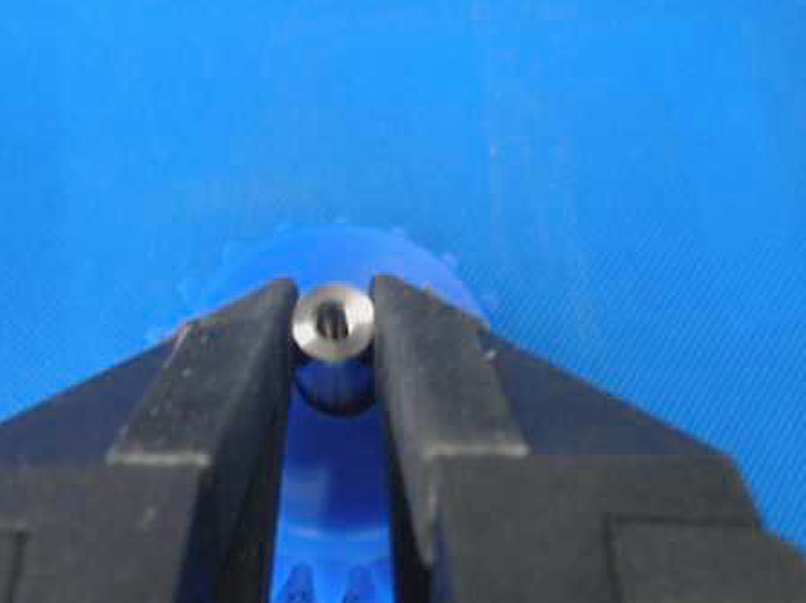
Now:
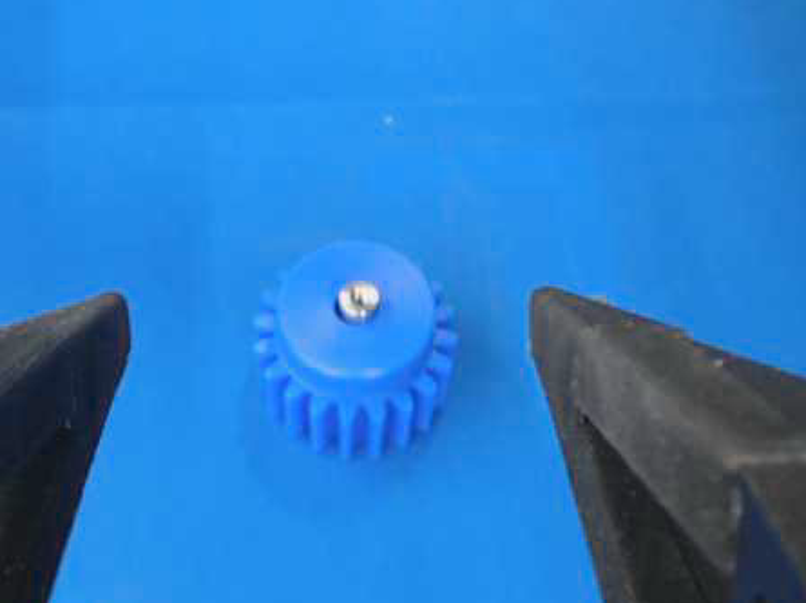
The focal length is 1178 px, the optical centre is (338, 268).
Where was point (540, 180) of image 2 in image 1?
[580, 81]
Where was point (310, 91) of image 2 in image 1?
out of view
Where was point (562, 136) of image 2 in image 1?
out of view
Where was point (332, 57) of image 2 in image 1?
out of view
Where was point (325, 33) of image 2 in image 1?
out of view
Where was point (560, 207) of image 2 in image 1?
[619, 133]
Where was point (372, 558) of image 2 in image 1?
out of view
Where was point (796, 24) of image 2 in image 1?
out of view
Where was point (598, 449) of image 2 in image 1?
on the gripper
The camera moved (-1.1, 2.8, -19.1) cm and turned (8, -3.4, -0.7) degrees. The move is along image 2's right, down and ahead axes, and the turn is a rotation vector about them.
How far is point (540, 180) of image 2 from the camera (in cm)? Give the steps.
Same point in image 1: (580, 81)
Lens distortion: small
Without the rotation = (580, 81) rotated by (-8, 3.4, 0.7) degrees = (652, 249)
Parallax in x = 652 − 540 = 112 px
Pixels from centre = 652 − 338 = 314 px
Depth = (focal length × move right − pixels from centre × move ahead) ÷ parallax = (1178 × (-1.1) − 314 × (-19.1)) ÷ 112 = (-1295.8 − (-5997.4)) ÷ 112 = 4701.6 ÷ 112 = 42.0 cm
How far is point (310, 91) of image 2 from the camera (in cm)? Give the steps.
Same point in image 1: out of view, so can't triangulate
Estimated depth ≈ 43.4 cm
